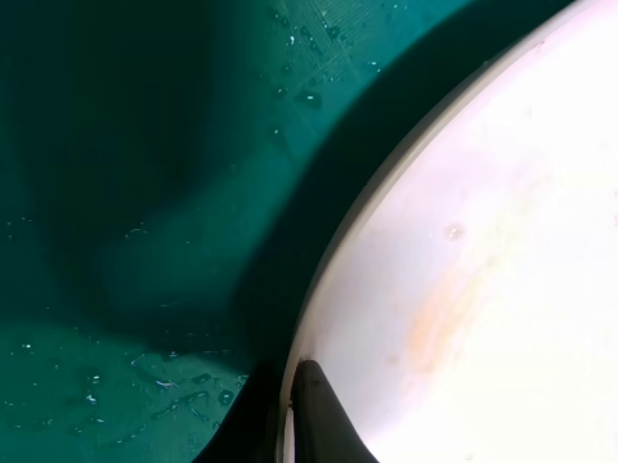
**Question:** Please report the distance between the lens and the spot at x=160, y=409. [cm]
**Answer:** 9

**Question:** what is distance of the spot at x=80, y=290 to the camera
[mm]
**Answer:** 79

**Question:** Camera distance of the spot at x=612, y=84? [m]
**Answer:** 0.09

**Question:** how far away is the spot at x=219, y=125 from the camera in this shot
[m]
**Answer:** 0.07

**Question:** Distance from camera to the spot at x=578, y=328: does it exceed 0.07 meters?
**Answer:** yes

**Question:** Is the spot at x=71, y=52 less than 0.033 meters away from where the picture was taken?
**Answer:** no

